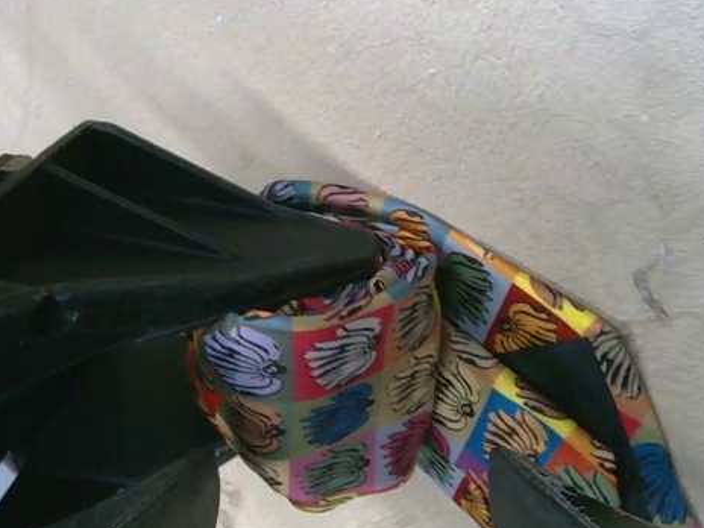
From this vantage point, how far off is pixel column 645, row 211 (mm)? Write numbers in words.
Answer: one hundred thirty-three millimetres
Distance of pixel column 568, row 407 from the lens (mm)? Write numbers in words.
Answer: one hundred fifty-one millimetres
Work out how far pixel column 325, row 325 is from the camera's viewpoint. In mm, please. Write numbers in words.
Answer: one hundred thirty-nine millimetres
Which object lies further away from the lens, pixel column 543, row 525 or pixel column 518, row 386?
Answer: pixel column 518, row 386
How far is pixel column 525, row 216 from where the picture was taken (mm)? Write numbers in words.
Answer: one hundred fifty-three millimetres
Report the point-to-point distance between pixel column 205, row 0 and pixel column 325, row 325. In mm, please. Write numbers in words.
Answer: one hundred thirty-one millimetres
